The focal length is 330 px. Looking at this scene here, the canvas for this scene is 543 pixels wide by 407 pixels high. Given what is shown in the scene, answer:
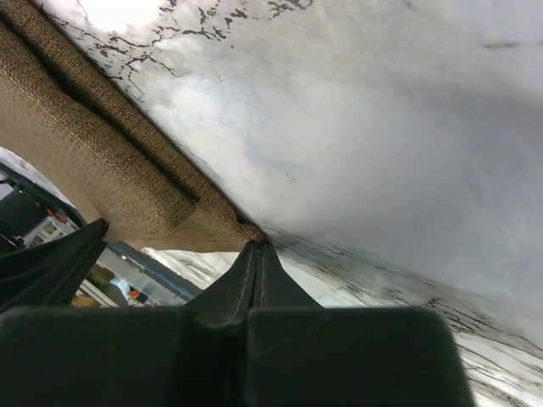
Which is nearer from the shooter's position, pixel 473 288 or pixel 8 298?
pixel 473 288

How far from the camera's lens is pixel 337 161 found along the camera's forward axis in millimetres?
83

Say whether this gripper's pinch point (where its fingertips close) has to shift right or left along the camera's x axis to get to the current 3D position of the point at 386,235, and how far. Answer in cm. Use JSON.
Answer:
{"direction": "right", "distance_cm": 3.8}

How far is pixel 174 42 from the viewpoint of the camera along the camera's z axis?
0.08m

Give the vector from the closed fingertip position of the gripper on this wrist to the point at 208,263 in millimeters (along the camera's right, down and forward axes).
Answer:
(-41, 22, 93)

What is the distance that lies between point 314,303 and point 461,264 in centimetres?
4.0

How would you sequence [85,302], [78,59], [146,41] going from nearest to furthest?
1. [146,41]
2. [78,59]
3. [85,302]

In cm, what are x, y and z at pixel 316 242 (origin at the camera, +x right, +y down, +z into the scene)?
(1.5, 1.3, 12.2)

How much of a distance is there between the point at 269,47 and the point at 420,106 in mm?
32

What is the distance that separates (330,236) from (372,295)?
0.114ft

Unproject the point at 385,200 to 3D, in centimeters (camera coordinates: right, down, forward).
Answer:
(2.8, -0.1, 8.4)

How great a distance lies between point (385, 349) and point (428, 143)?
4.6cm

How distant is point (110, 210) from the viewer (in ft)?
0.57

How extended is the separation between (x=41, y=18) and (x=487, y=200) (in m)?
0.14

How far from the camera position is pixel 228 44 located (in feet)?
0.24

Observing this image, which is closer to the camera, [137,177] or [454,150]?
[454,150]

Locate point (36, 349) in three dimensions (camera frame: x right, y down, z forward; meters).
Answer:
(-0.023, 0.014, 0.032)

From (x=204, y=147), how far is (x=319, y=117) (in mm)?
53

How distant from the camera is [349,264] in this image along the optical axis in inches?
4.72

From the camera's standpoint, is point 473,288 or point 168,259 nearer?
point 473,288

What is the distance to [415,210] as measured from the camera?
0.08m

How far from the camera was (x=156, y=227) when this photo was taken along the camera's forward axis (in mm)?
139

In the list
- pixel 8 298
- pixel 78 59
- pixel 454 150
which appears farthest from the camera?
pixel 8 298

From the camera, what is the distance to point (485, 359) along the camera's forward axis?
0.385 feet

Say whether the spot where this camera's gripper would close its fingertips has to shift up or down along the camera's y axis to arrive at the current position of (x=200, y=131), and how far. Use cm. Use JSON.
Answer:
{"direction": "up", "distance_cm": 4.4}

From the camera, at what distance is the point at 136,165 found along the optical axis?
0.12 metres

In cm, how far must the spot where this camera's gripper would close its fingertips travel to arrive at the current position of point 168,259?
20.0
